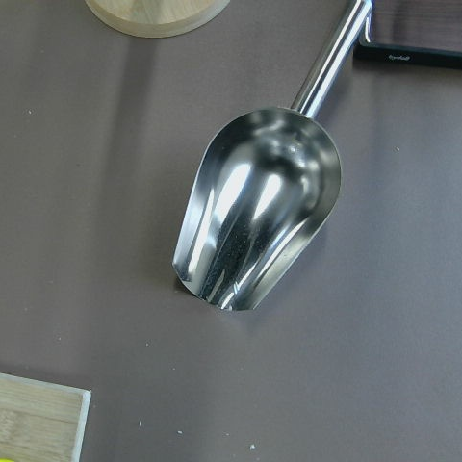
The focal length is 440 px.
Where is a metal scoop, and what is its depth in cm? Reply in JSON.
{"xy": [266, 188], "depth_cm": 32.5}
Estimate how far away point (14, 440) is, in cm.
31.2
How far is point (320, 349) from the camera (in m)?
0.321
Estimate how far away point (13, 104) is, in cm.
38.4
